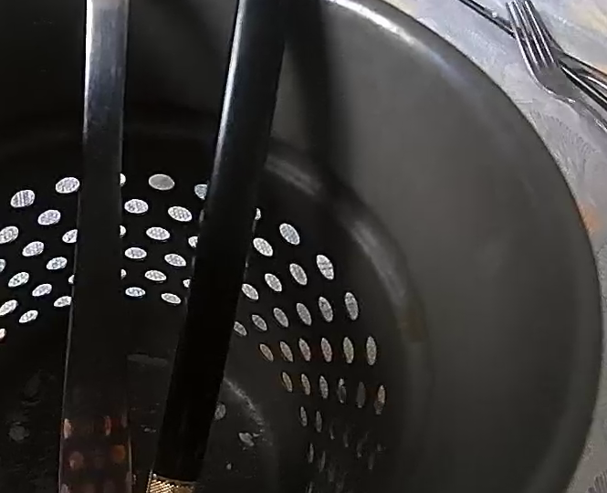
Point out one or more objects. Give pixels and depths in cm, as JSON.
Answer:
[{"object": "fork", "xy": [597, 114], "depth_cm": 24.0}, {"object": "steel spoon", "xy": [99, 141], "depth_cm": 6.2}, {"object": "black chopstick", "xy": [245, 105], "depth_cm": 6.0}]

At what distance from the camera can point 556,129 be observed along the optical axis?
8.76 inches

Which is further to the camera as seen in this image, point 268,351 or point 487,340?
point 268,351

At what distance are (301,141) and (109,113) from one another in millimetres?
26

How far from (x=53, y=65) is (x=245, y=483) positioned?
0.085 meters

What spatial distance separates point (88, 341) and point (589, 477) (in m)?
0.134

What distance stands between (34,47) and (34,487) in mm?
83

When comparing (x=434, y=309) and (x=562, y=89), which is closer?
(x=434, y=309)

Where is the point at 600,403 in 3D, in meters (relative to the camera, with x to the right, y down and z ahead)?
(0.090, 0.044, 0.145)

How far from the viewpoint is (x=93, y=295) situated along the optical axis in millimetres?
65

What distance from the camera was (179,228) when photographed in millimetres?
92

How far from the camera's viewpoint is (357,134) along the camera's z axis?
0.069 metres

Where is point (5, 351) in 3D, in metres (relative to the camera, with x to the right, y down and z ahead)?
(-0.055, 0.020, 0.094)

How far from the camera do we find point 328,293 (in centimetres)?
8.5

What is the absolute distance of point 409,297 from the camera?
0.071 m

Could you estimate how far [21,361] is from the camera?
0.099 m

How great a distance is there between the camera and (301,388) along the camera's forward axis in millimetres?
101
